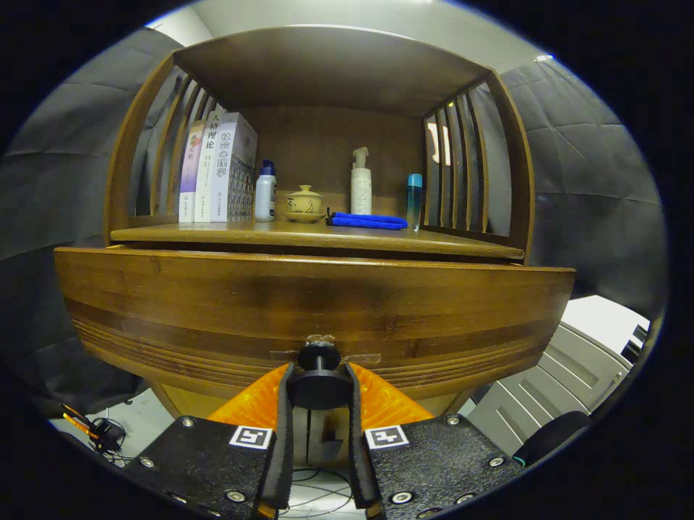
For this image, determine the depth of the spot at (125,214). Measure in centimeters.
19.6 cm.

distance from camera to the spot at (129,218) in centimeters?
20.7 cm.

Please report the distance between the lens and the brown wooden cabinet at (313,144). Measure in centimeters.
51.4 cm.

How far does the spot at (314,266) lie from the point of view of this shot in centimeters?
14.3 cm.

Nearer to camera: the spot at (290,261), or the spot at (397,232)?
The spot at (290,261).

